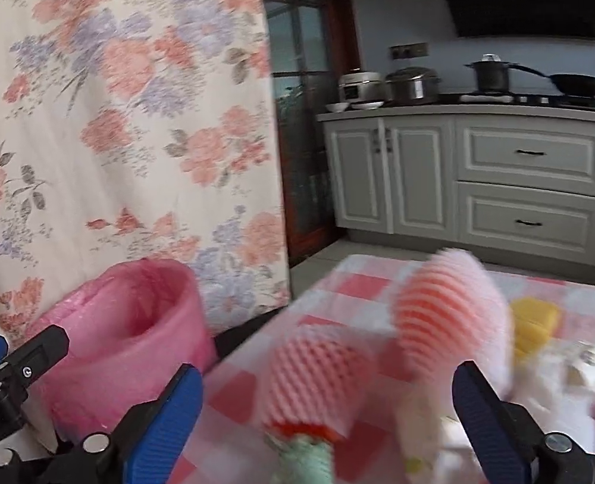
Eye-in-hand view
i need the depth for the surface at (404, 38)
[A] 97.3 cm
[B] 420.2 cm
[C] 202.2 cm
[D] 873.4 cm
C
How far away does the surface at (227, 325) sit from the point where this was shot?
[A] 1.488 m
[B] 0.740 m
B
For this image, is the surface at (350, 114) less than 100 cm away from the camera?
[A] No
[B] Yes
A
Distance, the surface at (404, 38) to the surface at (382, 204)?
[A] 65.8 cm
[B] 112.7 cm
B
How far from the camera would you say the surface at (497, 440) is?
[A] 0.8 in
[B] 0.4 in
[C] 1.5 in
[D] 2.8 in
D
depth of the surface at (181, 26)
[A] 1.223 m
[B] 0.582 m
B
